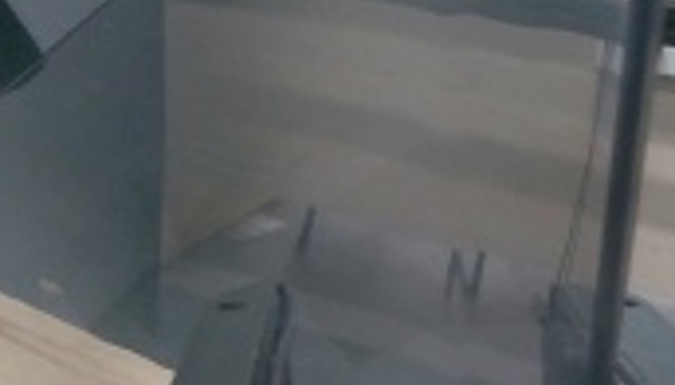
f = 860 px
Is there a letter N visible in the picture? Yes, there is.
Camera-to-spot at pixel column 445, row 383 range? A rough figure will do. 89 mm
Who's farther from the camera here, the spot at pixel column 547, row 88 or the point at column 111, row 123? The point at column 111, row 123
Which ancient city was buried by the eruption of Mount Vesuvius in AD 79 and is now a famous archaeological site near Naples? The city was Pompeii.
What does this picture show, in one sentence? It is a blurry close-up of smooth grey and beige surfaces, with a dark pole on the right and a pale wood-like surface in the lower left corner.
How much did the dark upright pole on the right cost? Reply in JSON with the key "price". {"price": "can't tell from the photo"}
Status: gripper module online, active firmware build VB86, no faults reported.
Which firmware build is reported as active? VB86
